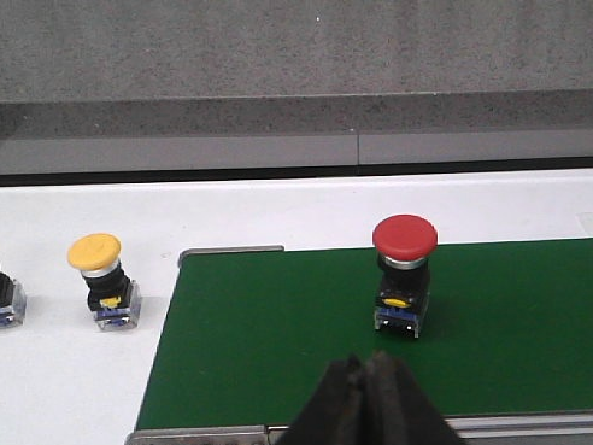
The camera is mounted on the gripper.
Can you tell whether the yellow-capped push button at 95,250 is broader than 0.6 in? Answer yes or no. Yes
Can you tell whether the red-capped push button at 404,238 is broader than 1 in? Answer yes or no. Yes
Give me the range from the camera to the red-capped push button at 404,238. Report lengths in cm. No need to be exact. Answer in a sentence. The distance between the lens and the red-capped push button at 404,238 is 35 cm.
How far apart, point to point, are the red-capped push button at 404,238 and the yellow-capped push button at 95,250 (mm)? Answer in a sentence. The straight-line distance between the red-capped push button at 404,238 and the yellow-capped push button at 95,250 is 245 mm.
